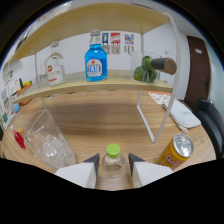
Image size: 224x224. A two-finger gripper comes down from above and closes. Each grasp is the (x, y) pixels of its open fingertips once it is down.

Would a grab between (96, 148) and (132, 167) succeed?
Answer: Yes

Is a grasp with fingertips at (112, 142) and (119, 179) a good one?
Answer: Yes

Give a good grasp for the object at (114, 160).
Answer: [[99, 159], [125, 162]]

